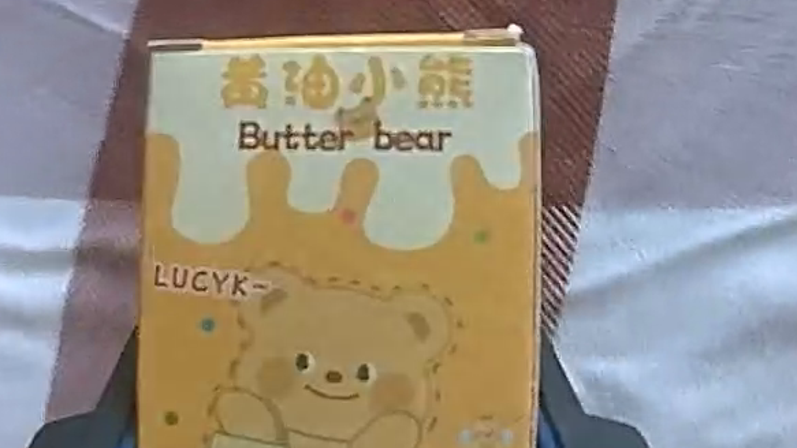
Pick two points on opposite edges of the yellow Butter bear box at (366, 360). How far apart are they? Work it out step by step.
True span ≈ 4.5 cm
Opposite edges: (140, 357), (535, 363)
Span in pixels = √((535 − 140)² + (363 − 357)²) = 395 px
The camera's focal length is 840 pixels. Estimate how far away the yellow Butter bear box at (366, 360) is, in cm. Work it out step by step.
Depth = focal length × true span ÷ span in pixels = 840 × 4.5 ÷ 395 = 9.6 cm
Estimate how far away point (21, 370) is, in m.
0.19
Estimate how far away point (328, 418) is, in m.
0.09
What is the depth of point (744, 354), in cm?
14.3
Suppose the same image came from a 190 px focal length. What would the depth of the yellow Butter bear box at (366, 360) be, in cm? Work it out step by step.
Depth = focal length × true span ÷ span in pixels = 190 × 4.5 ÷ 395 = 2.2 cm
